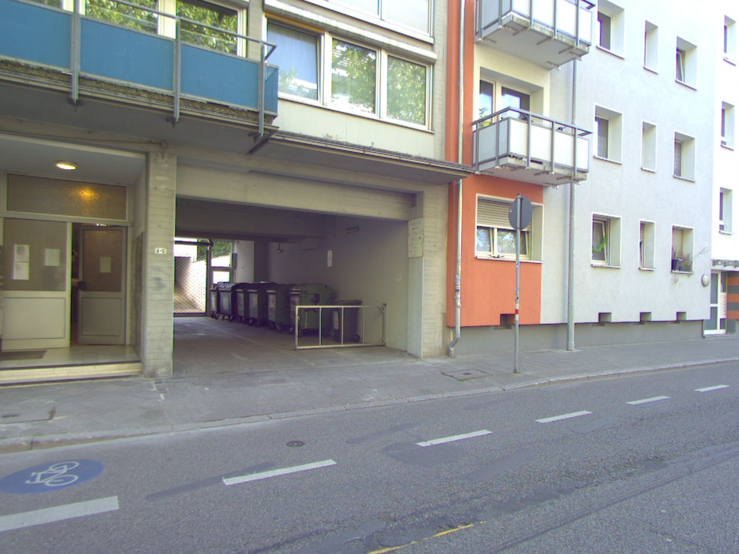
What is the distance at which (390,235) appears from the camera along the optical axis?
11402 millimetres

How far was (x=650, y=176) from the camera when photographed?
555 inches

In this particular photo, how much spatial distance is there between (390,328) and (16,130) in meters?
7.71

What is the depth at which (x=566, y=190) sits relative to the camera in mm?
12072

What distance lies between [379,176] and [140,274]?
15.4 feet

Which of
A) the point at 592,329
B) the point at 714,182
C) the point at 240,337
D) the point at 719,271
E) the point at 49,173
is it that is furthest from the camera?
the point at 719,271

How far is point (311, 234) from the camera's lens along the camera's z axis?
588 inches

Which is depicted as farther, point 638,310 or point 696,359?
point 638,310

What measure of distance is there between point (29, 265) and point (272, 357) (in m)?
4.62

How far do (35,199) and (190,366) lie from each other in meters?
4.21

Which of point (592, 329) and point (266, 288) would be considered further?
point (266, 288)

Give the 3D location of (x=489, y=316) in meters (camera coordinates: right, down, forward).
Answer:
(2.71, 0.86, 10.84)

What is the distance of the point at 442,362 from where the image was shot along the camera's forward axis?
9.31 meters

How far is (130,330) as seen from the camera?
9.49 meters

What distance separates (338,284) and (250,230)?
313 cm

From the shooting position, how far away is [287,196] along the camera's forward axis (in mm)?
9138

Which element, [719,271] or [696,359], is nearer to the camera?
[696,359]

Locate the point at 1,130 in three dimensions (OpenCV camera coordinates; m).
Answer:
(-5.09, -1.94, 6.69)

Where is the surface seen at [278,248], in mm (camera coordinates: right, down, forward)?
(-3362, -1012, 17864)

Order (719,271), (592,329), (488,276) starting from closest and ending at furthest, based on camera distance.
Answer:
(488,276) < (592,329) < (719,271)

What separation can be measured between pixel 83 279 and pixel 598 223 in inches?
506

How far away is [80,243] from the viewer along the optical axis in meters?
9.59

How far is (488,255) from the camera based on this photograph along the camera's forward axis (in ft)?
35.5
